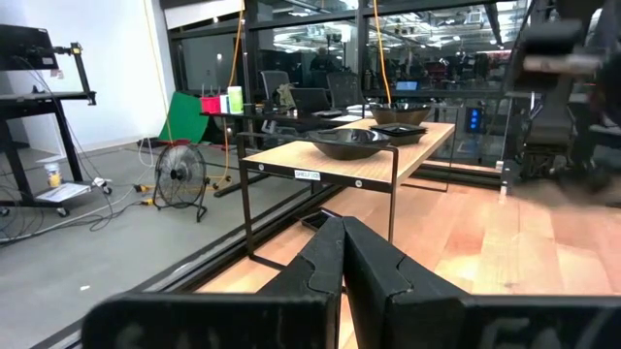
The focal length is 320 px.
The surface at (379, 36) sits three hundred fifty centimetres from the camera.
The camera is separated from the surface at (144, 79) by four hundred sixty-six centimetres.
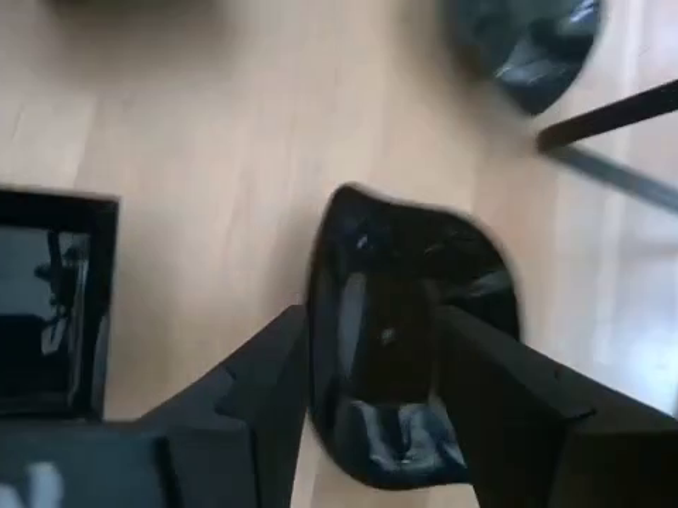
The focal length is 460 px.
The surface at (332, 424) sits fourteen centimetres from the camera.
The camera is separated from the surface at (646, 223) by twenty-five centimetres.
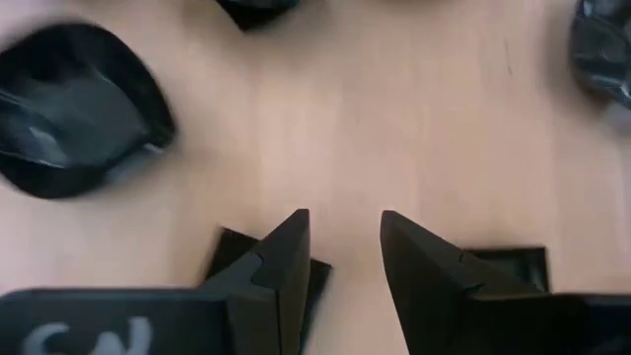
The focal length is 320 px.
The surface at (181, 219) sits eighteen centimetres from the camera.
The camera is separated from the surface at (154, 168) by eighteen centimetres.
